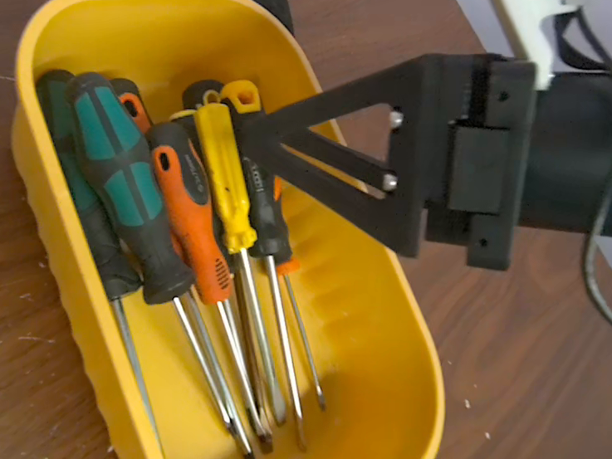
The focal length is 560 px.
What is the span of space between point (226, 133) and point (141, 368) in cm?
11.4

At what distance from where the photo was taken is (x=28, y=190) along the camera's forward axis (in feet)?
0.78

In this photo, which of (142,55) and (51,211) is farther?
(142,55)

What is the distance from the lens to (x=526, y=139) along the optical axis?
0.19m

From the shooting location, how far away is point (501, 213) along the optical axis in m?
0.20

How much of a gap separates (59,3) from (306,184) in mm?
128

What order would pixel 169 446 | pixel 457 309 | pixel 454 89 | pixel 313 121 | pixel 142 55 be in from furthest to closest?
pixel 457 309, pixel 142 55, pixel 169 446, pixel 313 121, pixel 454 89

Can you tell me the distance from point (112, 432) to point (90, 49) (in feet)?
0.57

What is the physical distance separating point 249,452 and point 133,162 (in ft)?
0.49

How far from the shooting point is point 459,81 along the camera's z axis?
0.650 ft

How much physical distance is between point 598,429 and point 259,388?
349 mm

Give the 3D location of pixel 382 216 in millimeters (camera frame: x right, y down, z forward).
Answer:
(26, -5, 213)

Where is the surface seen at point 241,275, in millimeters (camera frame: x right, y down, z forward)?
(-37, 23, 305)

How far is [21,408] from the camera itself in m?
0.23

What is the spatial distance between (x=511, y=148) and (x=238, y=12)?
0.17m

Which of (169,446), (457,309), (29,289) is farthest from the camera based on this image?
(457,309)

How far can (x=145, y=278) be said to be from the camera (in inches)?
9.82

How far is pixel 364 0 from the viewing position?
0.51 metres

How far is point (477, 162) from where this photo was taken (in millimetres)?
196

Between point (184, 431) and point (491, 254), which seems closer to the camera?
point (491, 254)

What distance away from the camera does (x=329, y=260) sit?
1.087 feet

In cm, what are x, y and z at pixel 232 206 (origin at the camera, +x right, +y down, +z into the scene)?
(-3.7, -1.0, 27.3)

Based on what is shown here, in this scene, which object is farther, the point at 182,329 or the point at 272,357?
the point at 272,357
